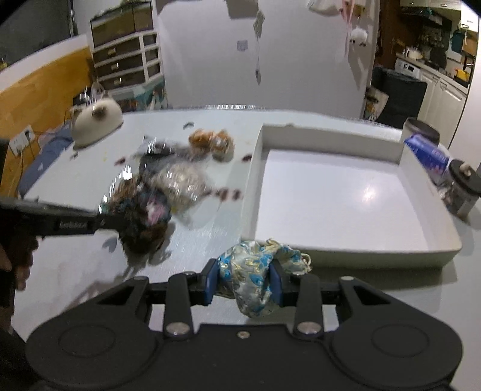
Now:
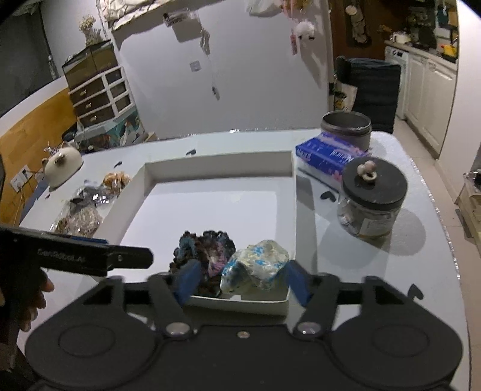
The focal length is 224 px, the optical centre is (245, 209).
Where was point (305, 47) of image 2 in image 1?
[353, 51]
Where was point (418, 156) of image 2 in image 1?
hidden
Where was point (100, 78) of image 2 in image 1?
[137, 38]
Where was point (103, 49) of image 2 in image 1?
[142, 9]
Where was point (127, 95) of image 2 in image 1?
[158, 63]
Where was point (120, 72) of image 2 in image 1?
[155, 37]
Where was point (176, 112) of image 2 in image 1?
[209, 89]
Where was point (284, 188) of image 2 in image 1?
[400, 173]
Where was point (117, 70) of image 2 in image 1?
[153, 34]
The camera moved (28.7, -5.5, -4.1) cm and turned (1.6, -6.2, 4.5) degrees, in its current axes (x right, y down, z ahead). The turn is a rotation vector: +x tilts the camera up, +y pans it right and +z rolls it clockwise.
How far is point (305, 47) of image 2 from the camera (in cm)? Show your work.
Match in image 1: (353, 51)
Lens distortion: too large to triangulate
Depth by eye ≈ 82.3 cm
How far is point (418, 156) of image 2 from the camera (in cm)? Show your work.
Match in image 1: hidden, so can't triangulate
Depth by eye ≈ 150.5 cm
